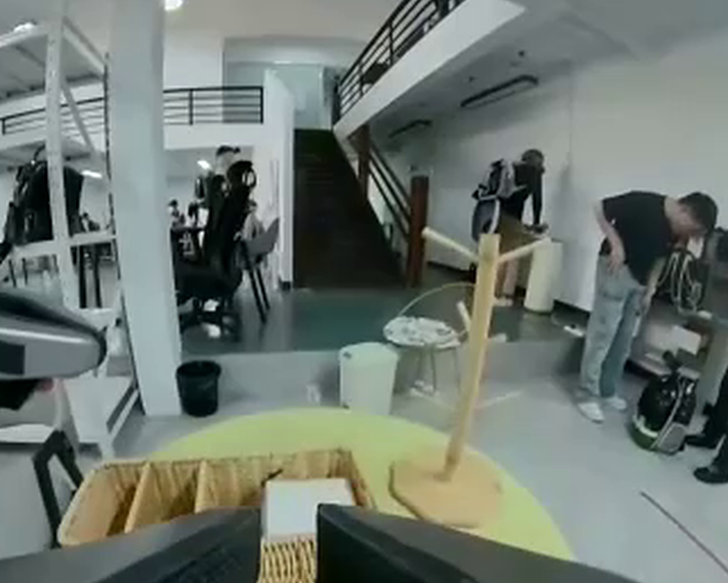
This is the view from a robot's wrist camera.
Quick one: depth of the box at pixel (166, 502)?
32 cm

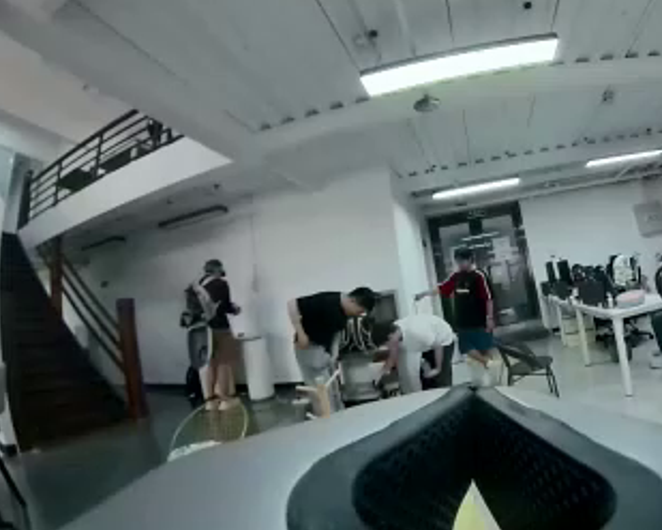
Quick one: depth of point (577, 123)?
278 cm

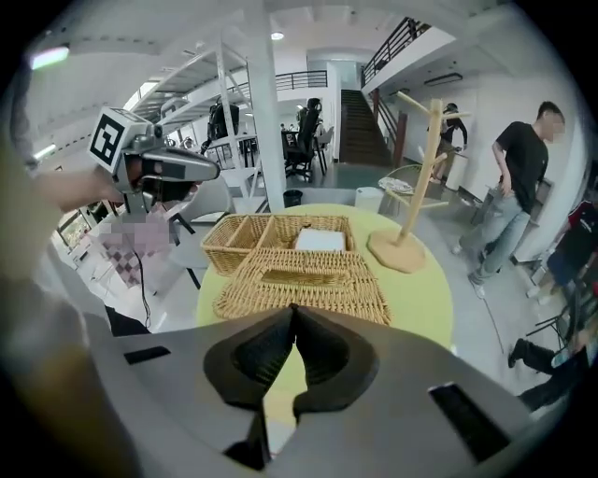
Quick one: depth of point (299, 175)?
231 cm

